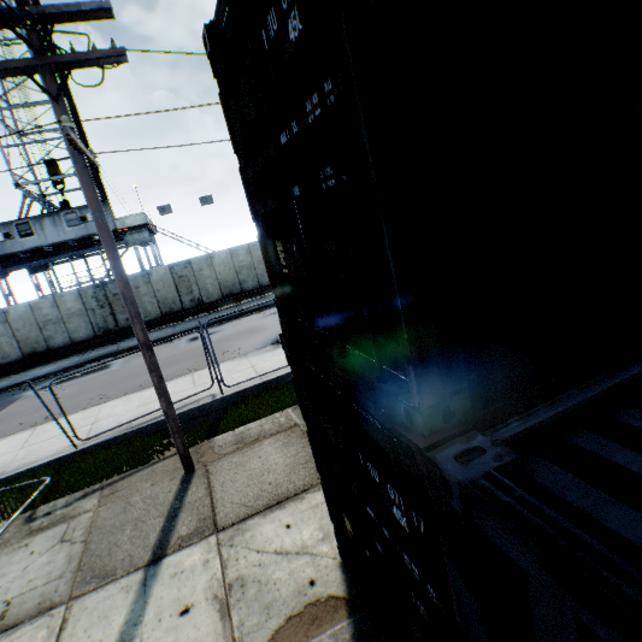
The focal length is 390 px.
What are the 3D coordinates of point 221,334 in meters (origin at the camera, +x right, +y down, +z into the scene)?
(-4.79, 0.60, 18.22)

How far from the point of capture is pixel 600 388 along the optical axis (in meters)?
1.99

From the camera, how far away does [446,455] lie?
69.8 inches

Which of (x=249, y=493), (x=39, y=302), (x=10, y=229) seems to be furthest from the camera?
(x=10, y=229)

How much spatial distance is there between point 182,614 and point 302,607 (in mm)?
1503

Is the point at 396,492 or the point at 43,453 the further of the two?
the point at 43,453

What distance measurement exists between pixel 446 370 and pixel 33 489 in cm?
984

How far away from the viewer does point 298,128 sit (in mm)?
2287

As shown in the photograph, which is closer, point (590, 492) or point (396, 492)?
point (590, 492)

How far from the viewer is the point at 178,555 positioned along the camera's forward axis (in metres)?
5.60

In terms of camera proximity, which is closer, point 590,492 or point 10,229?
point 590,492

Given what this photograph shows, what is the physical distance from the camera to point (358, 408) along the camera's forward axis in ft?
9.02

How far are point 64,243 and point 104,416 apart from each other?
17934 mm

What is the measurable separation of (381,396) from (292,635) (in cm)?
347

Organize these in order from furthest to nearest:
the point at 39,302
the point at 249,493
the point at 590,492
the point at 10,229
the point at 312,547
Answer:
1. the point at 10,229
2. the point at 39,302
3. the point at 249,493
4. the point at 312,547
5. the point at 590,492

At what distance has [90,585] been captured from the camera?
17.8ft

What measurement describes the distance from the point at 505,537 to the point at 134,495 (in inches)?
295

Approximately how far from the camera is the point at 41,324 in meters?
20.2

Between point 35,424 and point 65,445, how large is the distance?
372cm

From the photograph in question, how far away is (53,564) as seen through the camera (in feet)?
19.6

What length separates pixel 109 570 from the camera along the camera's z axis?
221 inches

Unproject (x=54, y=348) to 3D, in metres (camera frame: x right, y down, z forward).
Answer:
(-14.67, 1.50, 20.61)

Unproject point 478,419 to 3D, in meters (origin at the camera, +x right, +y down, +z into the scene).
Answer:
(0.79, 0.49, 2.01)
